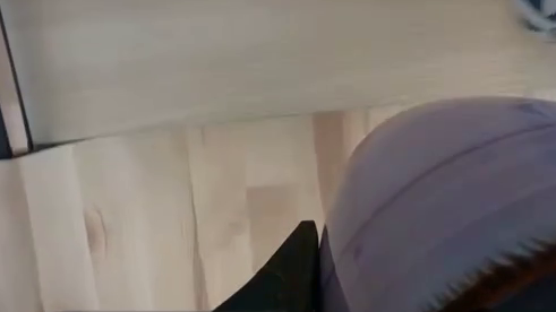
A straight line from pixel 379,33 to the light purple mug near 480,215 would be 13.9 cm long.
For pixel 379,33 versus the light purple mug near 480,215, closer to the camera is the light purple mug near 480,215.
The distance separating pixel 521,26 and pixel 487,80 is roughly 3.4 cm.
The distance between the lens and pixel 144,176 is 31.6 cm.
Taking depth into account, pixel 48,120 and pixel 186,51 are 6.9 cm apart.
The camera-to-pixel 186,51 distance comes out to 17.2 cm.
